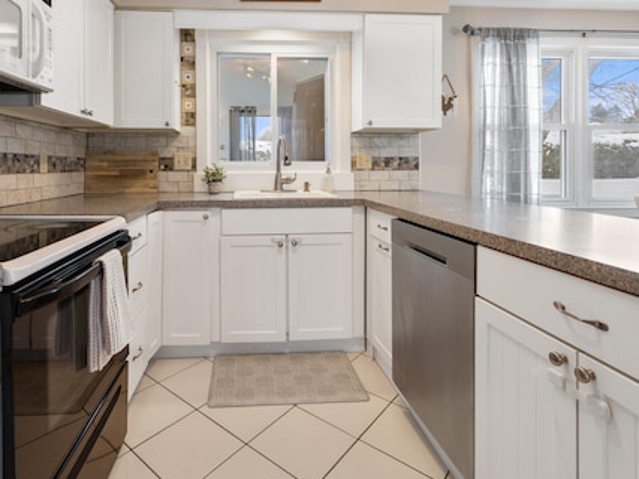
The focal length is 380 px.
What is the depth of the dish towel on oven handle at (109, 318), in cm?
114.3
